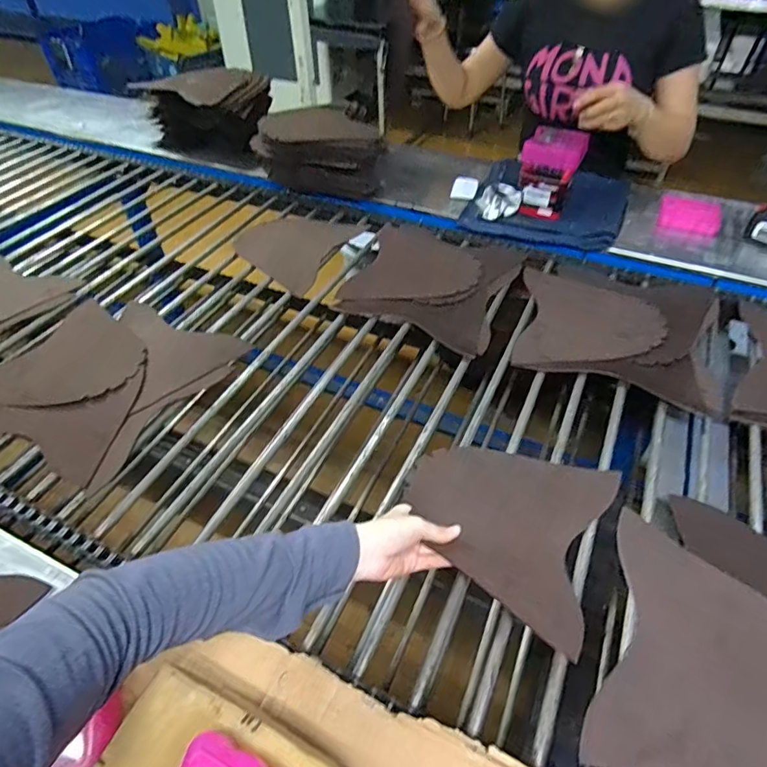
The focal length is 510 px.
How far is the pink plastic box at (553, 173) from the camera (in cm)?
102.0
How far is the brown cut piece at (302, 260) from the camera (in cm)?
102.1
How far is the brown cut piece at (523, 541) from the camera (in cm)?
58.0
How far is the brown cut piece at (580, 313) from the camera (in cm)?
83.6
